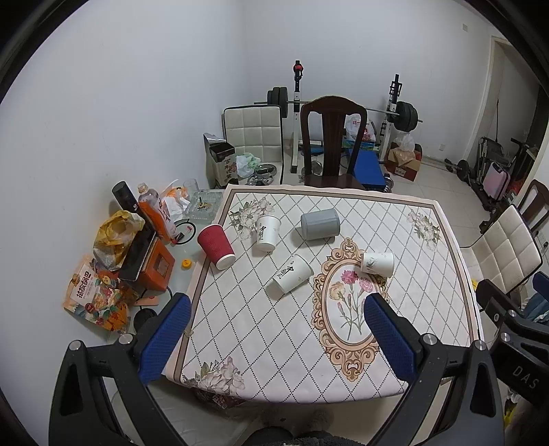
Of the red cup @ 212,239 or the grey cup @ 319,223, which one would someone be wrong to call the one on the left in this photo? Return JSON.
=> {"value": "the grey cup"}
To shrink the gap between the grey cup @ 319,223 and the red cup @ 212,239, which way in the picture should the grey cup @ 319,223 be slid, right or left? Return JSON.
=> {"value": "left"}
